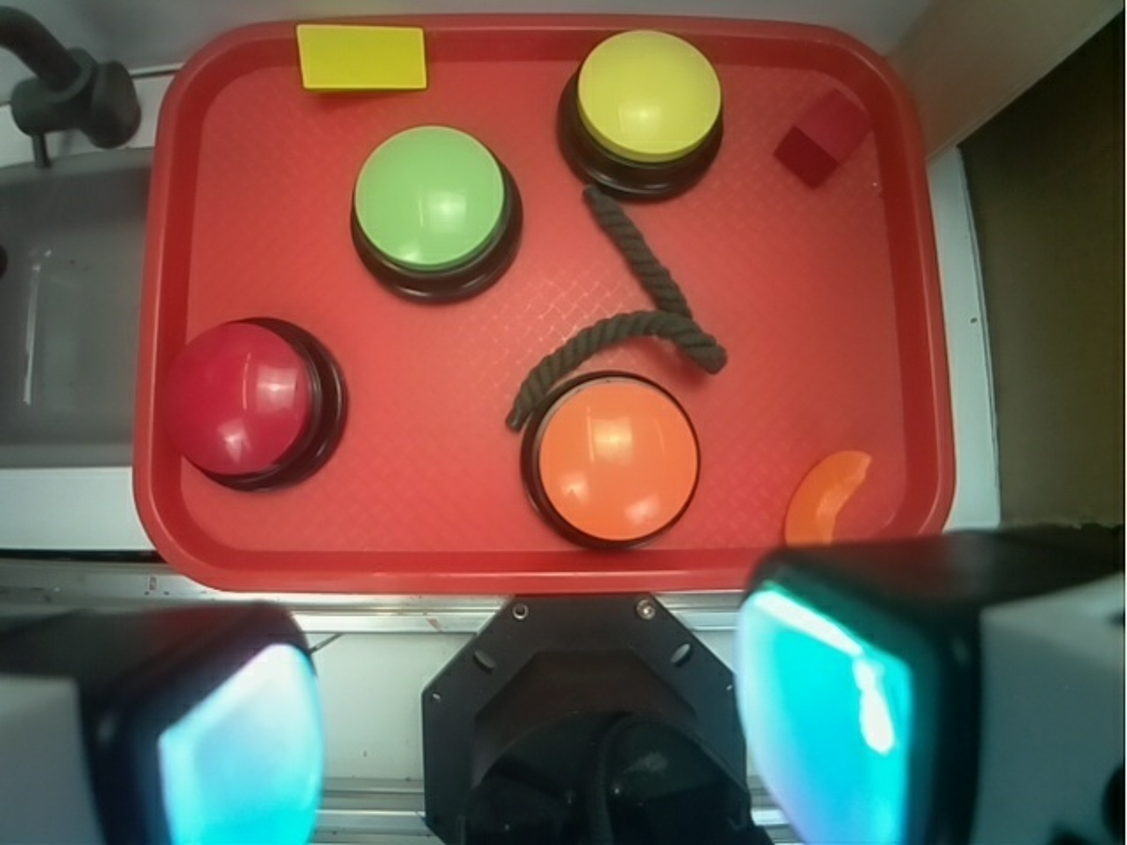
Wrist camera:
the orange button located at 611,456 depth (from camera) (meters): 0.257
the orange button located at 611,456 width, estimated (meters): 0.081
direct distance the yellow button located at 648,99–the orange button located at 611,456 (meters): 0.173
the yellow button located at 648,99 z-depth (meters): 0.273
